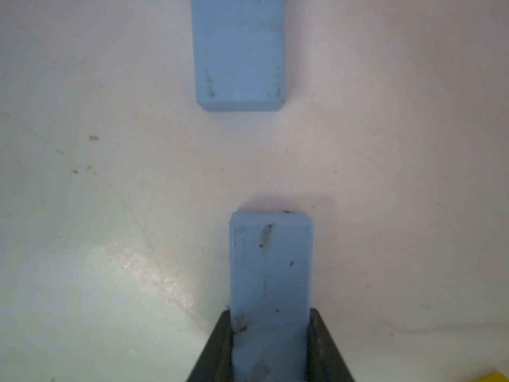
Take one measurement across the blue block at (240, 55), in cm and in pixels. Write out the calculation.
Physical size ≈ 2.8 cm
Edge pixels: (194, 55), (284, 55)
Size in the image = 284 - 194 = 90 px
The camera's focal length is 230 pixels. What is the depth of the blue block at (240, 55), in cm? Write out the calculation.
Depth = focal length * physical size / size in the image = 230 * 2.8 / 90 = 7.2 cm
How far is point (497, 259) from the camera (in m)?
0.103
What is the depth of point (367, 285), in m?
0.101
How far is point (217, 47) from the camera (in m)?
0.071
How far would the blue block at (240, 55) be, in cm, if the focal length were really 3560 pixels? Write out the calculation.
Depth = focal length * physical size / size in the image = 3560 * 2.8 / 90 = 110.8 cm
